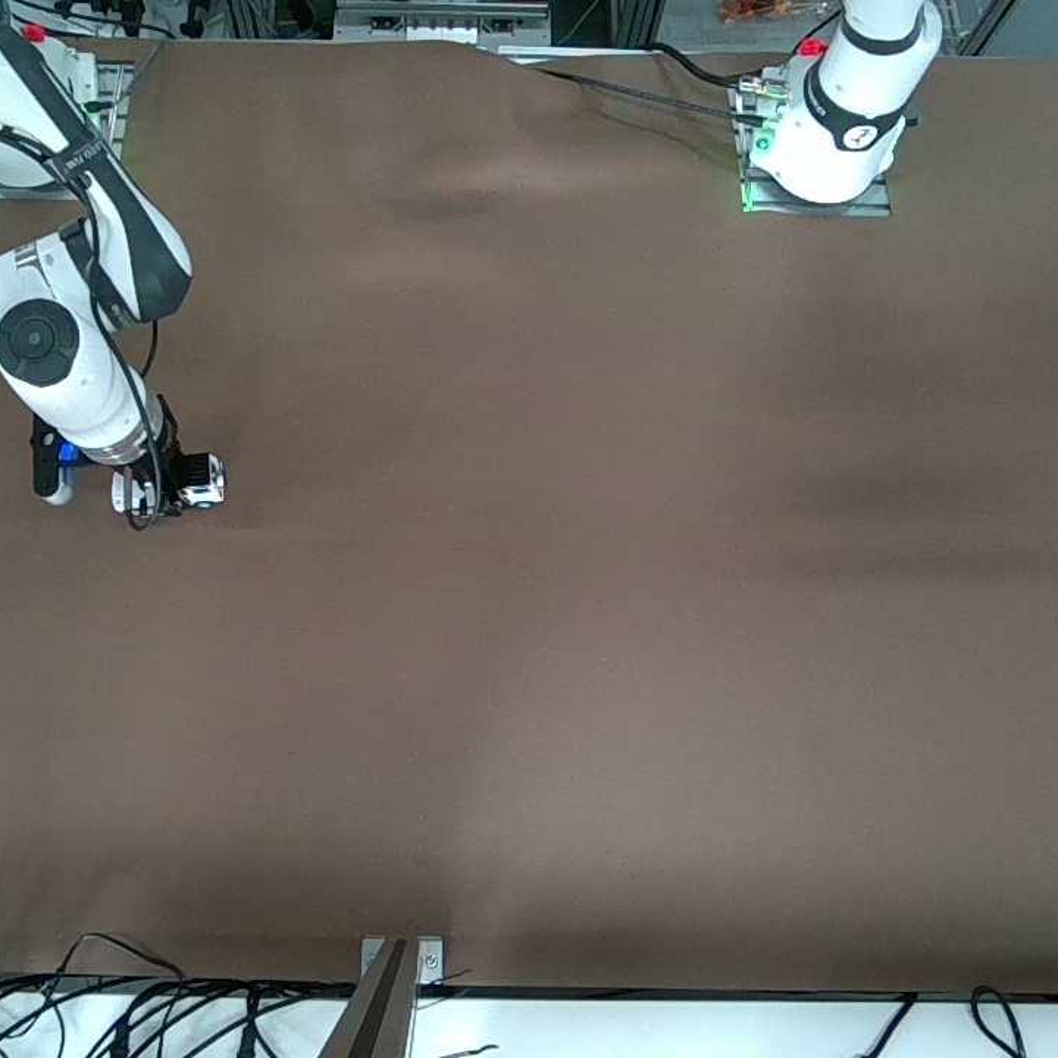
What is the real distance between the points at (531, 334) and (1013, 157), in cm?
70.8
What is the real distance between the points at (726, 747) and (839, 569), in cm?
24.8
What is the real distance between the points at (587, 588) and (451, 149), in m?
0.609
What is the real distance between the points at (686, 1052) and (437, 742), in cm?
38.5
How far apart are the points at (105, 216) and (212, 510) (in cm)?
39.2
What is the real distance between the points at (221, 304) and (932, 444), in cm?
88.0
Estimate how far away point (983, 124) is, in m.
1.290
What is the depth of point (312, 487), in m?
1.127
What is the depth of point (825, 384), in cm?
116.6
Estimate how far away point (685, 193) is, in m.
1.249
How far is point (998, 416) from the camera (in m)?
1.150
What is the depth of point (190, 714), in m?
1.037
